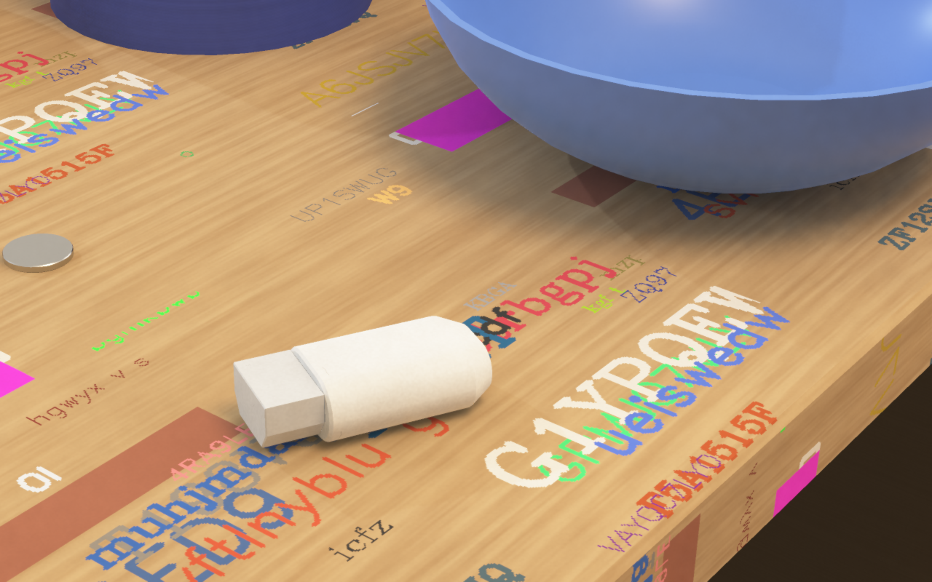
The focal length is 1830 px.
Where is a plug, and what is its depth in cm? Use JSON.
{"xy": [362, 381], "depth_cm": 40.1}
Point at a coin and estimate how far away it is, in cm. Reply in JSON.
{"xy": [38, 253], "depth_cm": 47.4}
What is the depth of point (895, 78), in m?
0.56
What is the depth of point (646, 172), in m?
0.49
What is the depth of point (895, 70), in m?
0.56
